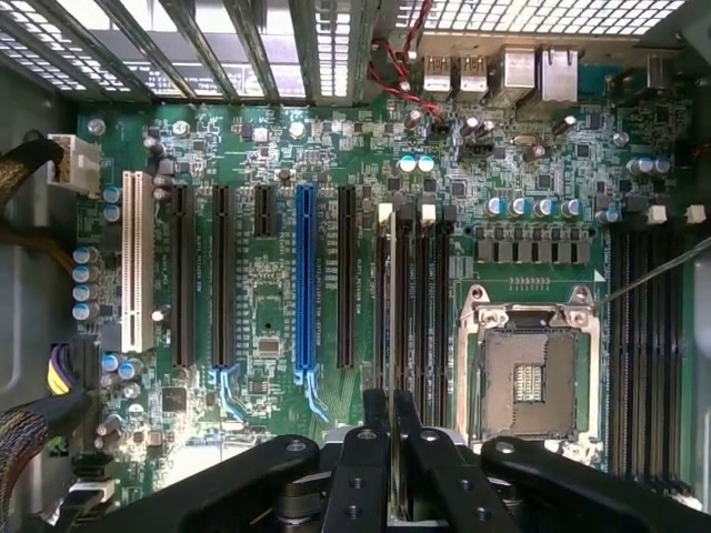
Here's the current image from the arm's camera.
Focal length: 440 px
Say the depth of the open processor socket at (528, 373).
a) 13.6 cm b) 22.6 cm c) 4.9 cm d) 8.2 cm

b

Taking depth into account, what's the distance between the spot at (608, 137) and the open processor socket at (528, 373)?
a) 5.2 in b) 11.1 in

a

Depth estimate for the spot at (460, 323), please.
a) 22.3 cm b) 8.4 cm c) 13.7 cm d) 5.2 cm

a

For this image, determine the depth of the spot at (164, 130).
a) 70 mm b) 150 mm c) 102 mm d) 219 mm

d

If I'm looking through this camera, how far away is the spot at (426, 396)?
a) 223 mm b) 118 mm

a

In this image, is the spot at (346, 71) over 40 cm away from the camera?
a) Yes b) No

b

